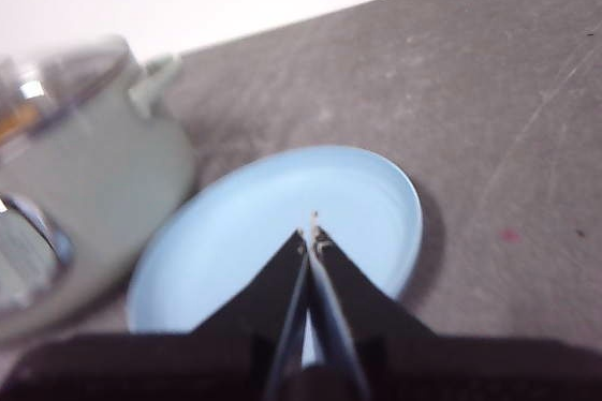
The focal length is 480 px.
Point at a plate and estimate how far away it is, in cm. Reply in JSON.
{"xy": [223, 235], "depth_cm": 37.2}
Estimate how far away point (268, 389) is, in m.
0.071
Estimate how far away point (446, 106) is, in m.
0.428
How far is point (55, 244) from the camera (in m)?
0.313
